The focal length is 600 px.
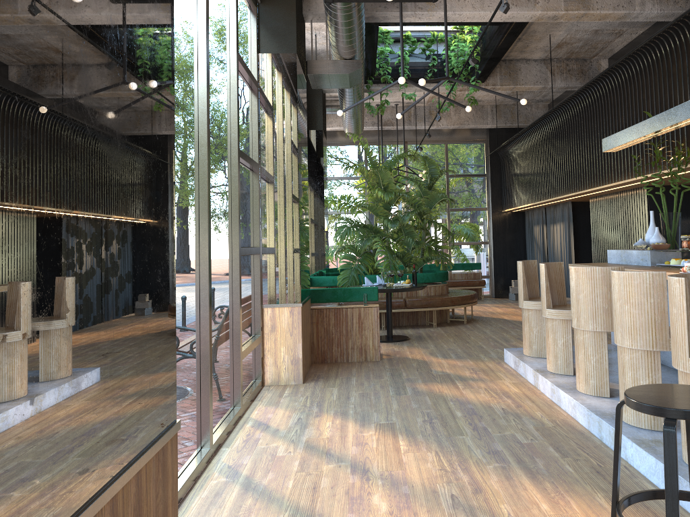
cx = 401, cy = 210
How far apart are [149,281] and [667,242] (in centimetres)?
544

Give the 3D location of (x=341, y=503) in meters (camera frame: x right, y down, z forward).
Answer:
(-0.31, 1.51, 3.09)

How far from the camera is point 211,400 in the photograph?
384cm

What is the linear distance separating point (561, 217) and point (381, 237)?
12.1ft

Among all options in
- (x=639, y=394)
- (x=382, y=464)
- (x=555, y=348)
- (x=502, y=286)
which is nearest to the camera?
(x=639, y=394)

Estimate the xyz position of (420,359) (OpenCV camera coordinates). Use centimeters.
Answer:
(22, 171, 690)

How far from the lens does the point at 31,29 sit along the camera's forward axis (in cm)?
113

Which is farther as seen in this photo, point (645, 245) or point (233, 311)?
point (645, 245)

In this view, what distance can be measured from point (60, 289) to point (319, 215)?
28.5ft

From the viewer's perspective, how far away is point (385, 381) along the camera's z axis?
229 inches

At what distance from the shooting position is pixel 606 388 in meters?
4.44

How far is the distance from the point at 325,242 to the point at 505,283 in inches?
222

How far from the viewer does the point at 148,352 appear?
1700mm

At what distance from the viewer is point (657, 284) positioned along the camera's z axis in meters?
3.64

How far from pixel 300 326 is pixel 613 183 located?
179 inches

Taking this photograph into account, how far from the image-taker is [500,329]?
9.04 metres

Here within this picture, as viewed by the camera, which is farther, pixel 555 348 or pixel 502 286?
pixel 502 286

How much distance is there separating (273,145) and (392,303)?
13.5ft

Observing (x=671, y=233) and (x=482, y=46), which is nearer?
(x=671, y=233)

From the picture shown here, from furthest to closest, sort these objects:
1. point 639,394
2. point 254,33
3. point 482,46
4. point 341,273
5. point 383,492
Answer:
1. point 341,273
2. point 482,46
3. point 254,33
4. point 383,492
5. point 639,394

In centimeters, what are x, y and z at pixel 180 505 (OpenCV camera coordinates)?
(-115, 154, 312)

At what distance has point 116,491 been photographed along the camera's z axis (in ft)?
4.71

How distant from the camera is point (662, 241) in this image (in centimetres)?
584
